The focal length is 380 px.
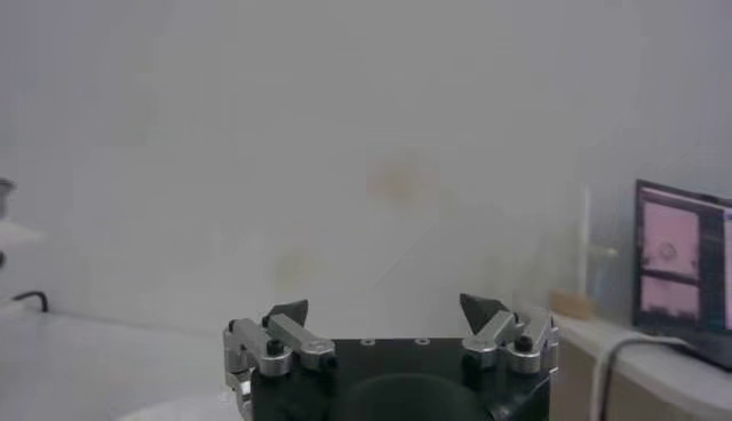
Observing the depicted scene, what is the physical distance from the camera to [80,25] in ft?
1.97

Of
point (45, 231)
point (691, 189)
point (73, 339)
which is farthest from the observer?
point (691, 189)

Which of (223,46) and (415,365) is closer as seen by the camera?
(415,365)

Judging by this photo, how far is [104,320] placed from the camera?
23.71 inches

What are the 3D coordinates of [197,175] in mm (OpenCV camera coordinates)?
(-280, -68, 613)

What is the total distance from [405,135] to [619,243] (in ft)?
1.57

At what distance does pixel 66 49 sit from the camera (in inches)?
23.50

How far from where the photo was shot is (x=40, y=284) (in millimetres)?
592

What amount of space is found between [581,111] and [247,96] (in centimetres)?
60.5

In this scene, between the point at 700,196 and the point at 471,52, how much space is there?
1.721ft

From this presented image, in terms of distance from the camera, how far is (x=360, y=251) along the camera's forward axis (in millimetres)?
661

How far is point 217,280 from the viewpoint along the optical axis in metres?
0.63

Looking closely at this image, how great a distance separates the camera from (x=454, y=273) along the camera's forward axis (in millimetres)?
691

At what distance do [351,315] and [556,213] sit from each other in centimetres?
42.8

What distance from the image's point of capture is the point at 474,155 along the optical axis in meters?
0.68

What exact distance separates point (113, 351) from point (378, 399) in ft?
1.78

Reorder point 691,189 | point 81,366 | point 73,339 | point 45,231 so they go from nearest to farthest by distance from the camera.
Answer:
1. point 81,366
2. point 73,339
3. point 45,231
4. point 691,189

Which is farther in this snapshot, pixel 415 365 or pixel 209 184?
pixel 209 184

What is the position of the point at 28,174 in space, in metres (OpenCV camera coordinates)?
(-0.544, -0.069, 0.595)

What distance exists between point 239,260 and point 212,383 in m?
0.20

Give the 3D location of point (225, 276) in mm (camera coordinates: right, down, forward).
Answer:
(-240, 98, 631)

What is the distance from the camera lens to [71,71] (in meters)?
0.60

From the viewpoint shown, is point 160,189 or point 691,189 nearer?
point 160,189
